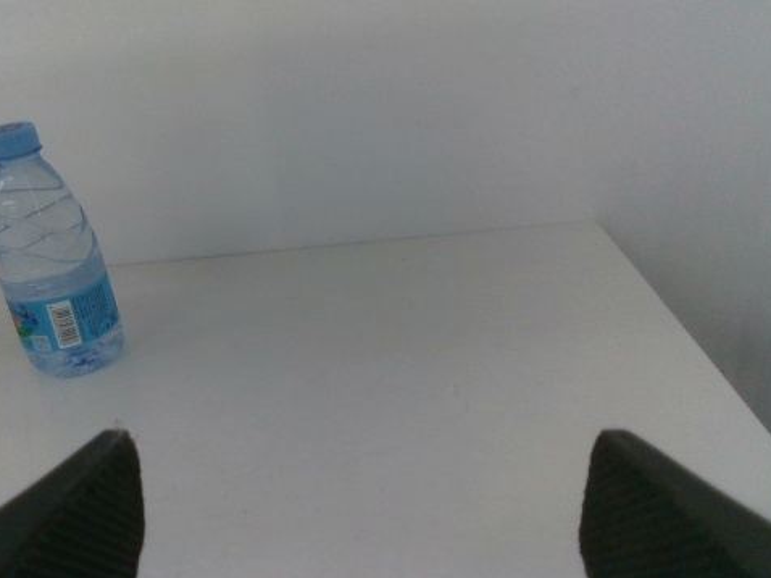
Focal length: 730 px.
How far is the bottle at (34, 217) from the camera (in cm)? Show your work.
Physical span ≈ 16.7 cm
Edge pixels: (7, 125), (82, 374)
Span in the image = √((82 − 7)² + (374 − 125)²) = 260 px
Depth = focal length × physical span / span in the image = 730 × 16.7 / 260 = 46.9 cm
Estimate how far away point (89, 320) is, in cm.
48.7
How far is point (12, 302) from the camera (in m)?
0.48
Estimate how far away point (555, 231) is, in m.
0.64
